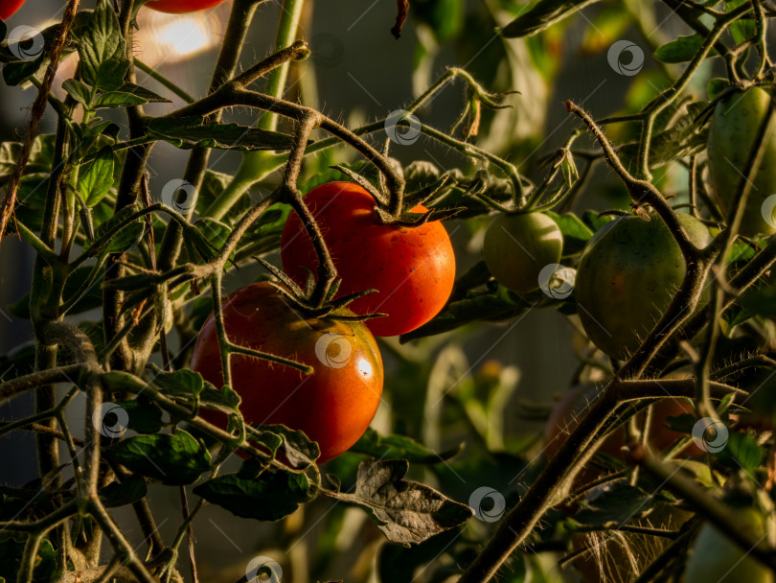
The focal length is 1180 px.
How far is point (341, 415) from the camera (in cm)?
39.5
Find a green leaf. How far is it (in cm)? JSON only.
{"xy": [215, 134], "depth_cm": 36.2}
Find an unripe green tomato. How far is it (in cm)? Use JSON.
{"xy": [631, 280], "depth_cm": 43.6}
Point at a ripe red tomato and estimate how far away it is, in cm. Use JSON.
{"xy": [285, 386], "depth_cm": 38.8}
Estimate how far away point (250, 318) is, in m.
0.397
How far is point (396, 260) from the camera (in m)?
0.420
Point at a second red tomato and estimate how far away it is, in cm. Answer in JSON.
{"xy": [375, 257], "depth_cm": 41.8}
